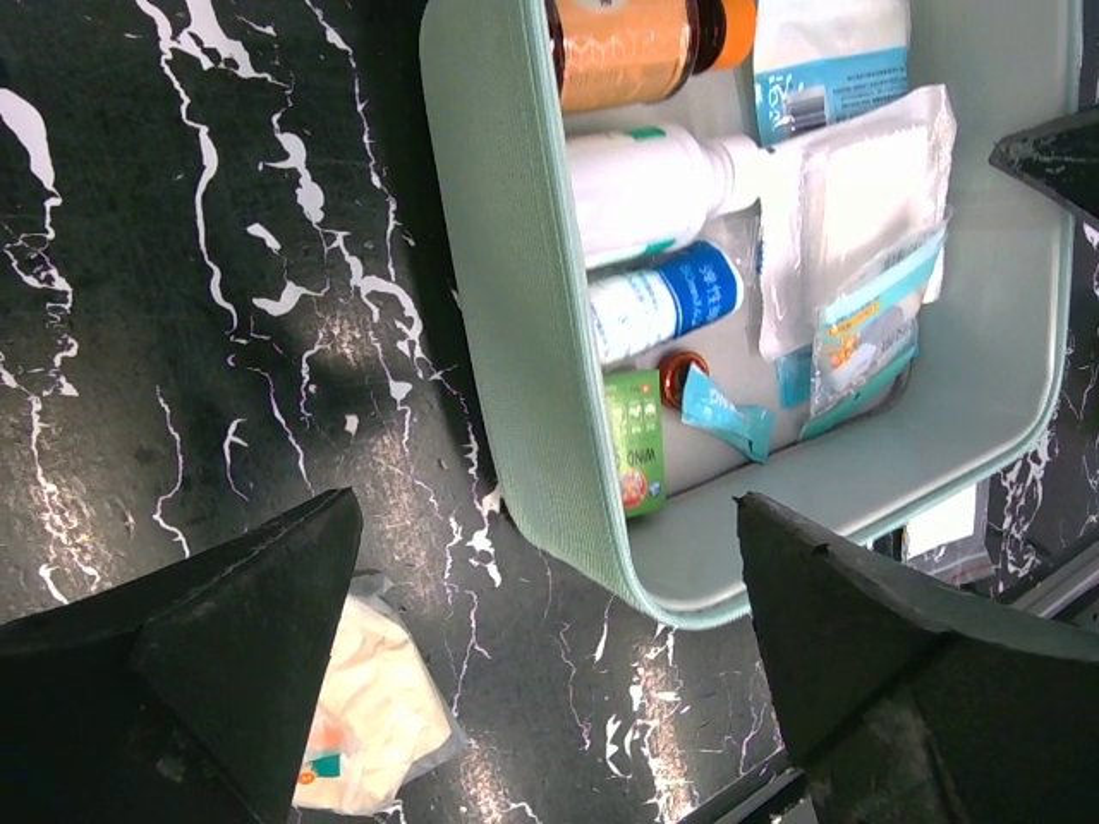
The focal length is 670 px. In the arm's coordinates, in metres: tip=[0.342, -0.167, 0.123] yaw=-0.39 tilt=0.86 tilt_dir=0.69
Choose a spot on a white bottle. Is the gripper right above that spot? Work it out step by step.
White bottle: pixel (649, 184)
Where the gripper would land: (399, 433)
Error right in the picture ≈ 0.075 m
Error up in the picture ≈ 0.088 m
Picture right, in the arm's axes = (cos(yaw), sin(yaw)) = (cos(-0.39), sin(-0.39)) = (0.925, -0.380)
Picture up, in the arm's axes = (-sin(yaw), cos(yaw)) = (0.380, 0.925)
Move = error right × picture right + error up × picture up = 0.075 × (0.925, -0.380) + 0.088 × (0.380, 0.925) = (0.103, 0.053) m
Target = tip + move = (0.342, -0.167) + (0.103, 0.053) = (0.445, -0.114) m
Distance to move = √(0.103² + 0.053²) = 0.116 m
Lined up (within 0.02 m)? 0.116 ≥ 0.02, so no
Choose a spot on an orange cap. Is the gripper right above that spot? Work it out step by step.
Orange cap: pixel (742, 52)
Where the gripper would land: (399, 433)
Error right in the picture ≈ 0.117 m
Error up in the picture ≈ 0.141 m
Picture right, in the arm's axes = (cos(yaw), sin(yaw)) = (cos(-0.39), sin(-0.39)) = (0.925, -0.380)
Picture up, in the arm's axes = (-sin(yaw), cos(yaw)) = (0.380, 0.925)
Move = error right × picture right + error up × picture up = 0.117 × (0.925, -0.380) + 0.141 × (0.380, 0.925) = (0.162, 0.086) m
Target = tip + move = (0.342, -0.167) + (0.162, 0.086) = (0.504, -0.081) m
Distance to move = √(0.162² + 0.086²) = 0.183 m
Lined up (within 0.02 m)? 0.183 ≥ 0.02, so no
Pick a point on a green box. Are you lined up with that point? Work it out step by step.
Green box: pixel (636, 412)
Where the gripper would land: (399, 433)
Error right in the picture ≈ 0.089 m
Error up in the picture ≈ 0.006 m
Picture right, in the arm's axes = (cos(yaw), sin(yaw)) = (cos(-0.39), sin(-0.39)) = (0.925, -0.380)
Picture up, in the arm's axes = (-sin(yaw), cos(yaw)) = (0.380, 0.925)
Move = error right × picture right + error up × picture up = 0.089 × (0.925, -0.380) + 0.006 × (0.380, 0.925) = (0.085, -0.028) m
Target = tip + move = (0.342, -0.167) + (0.085, -0.028) = (0.427, -0.195) m
Distance to move = √(0.085² + (-0.028)²) = 0.089 m
Lined up (within 0.02 m)? 0.089 ≥ 0.02, so no
